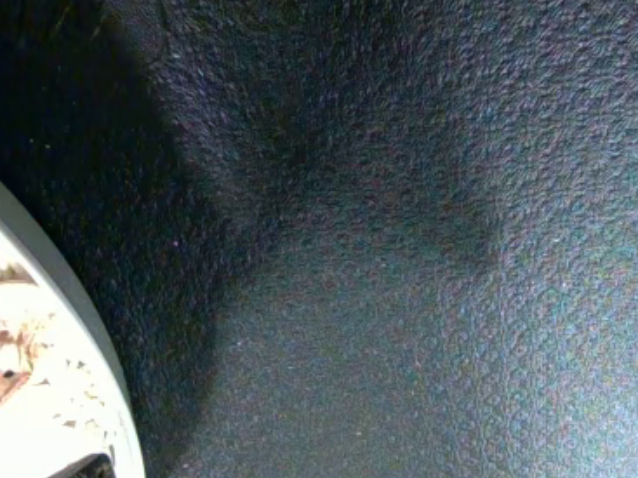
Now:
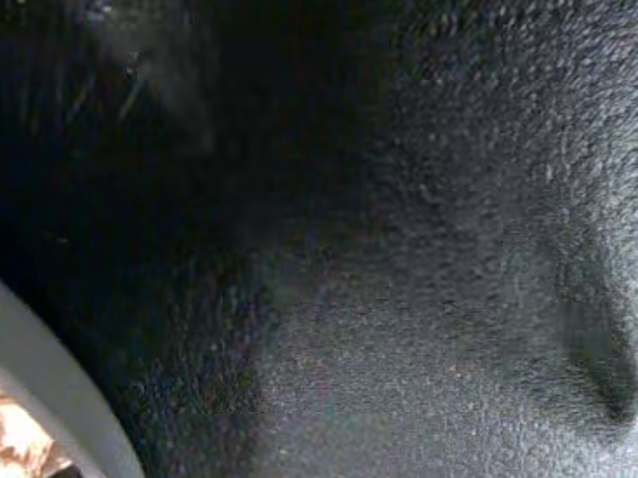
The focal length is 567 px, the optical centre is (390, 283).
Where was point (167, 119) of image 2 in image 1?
[132, 37]
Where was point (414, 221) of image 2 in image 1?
[336, 125]
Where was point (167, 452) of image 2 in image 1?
[139, 347]
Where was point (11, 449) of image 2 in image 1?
[5, 333]
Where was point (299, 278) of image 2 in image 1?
[245, 178]
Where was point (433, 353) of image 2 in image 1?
[361, 245]
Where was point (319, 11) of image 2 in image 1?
out of view
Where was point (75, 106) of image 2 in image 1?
[56, 27]
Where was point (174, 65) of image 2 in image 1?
out of view
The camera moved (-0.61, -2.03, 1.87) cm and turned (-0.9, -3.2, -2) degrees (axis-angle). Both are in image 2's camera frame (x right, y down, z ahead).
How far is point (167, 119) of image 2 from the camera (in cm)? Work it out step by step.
Match in image 1: (132, 37)
Lens distortion: small
Corrected for the turn = (132, 37) rotated by (0.9, 3.2, 2) degrees = (176, 24)
Shift in y = 24 - 119 = -95 px
Pixels from centre = 24 - 283 = -259 px
Depth = (focal length * move down - pixels from centre * move ahead) / shift = (567 * (-2.03) - (-259) * 1.87) / (-95) = (-1151.01 - (-484.33)) / (-95) = -666.68 / (-95) = 7.0 cm
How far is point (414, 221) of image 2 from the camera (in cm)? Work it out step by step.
Match in image 1: (336, 125)
Lens distortion: small
Corrected for the turn = (336, 125) rotated by (0.9, 3.2, 2) degrees = (373, 115)
Shift in y = 115 - 221 = -106 px
Pixels from centre = 115 - 283 = -168 px
Depth = (focal length * move down - pixels from centre * move ahead) / shift = (567 * (-2.03) - (-168) * 1.87) / (-106) = (-1151.01 - (-314.16)) / (-106) = -836.85 / (-106) = 7.9 cm
